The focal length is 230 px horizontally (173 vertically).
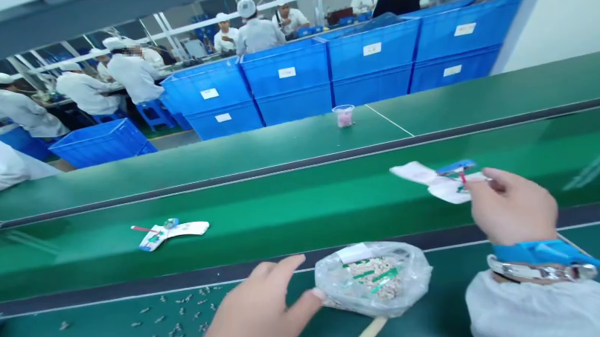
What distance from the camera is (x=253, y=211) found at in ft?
1.719

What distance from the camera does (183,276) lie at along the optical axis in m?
0.399

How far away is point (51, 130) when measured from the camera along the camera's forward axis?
11.582ft

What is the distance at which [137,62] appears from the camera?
113.97 inches

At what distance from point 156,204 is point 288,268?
621mm

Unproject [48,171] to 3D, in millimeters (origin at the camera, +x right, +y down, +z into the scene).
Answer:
(-1364, 13, 1142)

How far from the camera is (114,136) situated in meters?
1.782

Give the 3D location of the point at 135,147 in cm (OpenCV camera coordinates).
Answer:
(-148.6, -25.2, 201.3)

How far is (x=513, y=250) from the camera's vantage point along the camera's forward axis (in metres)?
0.227

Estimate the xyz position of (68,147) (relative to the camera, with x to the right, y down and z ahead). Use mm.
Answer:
(-1831, -230, 1707)

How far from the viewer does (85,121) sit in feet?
18.205

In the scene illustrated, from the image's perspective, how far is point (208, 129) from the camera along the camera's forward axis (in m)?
1.776

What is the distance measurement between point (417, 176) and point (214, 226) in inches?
16.95

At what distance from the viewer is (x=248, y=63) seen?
1.526 metres
